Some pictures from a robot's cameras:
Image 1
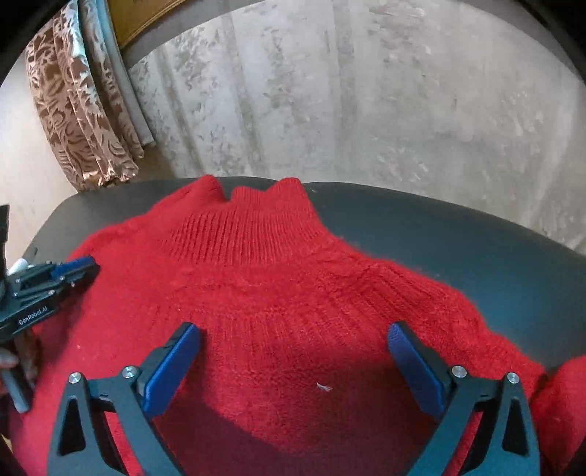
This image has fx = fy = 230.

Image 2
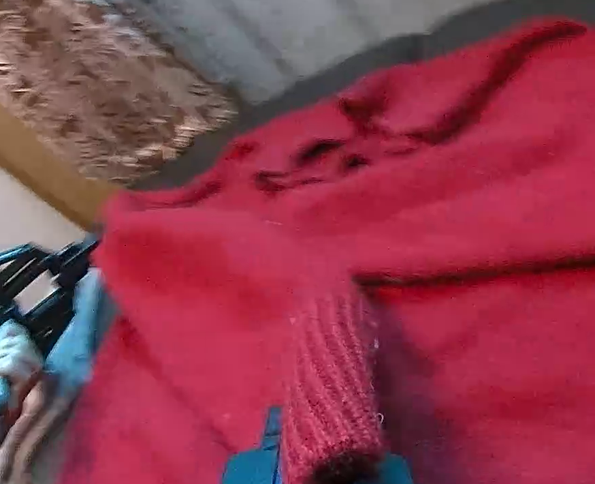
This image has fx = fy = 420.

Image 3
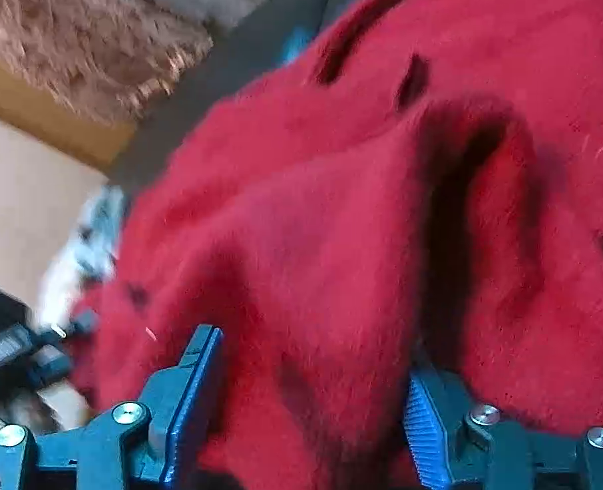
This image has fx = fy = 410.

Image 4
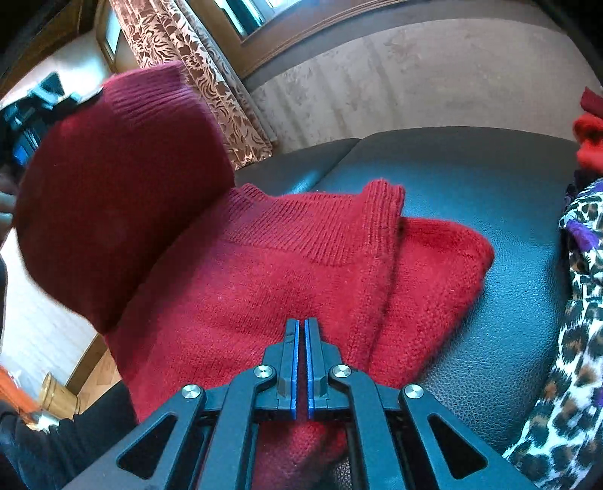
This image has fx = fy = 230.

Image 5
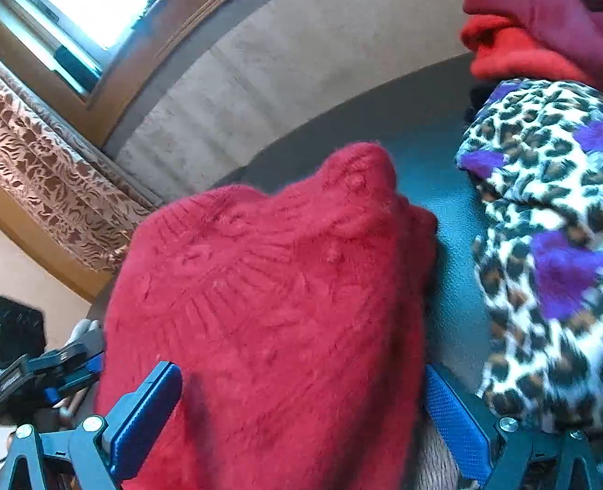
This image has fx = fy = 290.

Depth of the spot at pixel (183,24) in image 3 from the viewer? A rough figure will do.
0.69 meters
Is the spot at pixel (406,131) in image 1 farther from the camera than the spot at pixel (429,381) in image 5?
Yes
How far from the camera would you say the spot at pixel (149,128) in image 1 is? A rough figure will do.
0.42 meters
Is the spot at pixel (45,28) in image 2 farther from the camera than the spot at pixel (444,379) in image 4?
Yes
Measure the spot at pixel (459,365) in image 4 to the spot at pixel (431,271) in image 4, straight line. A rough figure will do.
0.06 meters
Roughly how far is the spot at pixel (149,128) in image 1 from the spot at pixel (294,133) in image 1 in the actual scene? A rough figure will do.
0.40 meters
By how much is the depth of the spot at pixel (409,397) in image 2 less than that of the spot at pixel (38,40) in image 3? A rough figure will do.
0.56 meters
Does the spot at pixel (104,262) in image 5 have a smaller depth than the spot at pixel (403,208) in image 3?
No
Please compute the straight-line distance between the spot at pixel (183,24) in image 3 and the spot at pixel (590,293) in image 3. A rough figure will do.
0.80 meters
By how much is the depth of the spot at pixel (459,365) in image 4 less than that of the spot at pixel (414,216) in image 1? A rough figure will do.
0.10 meters
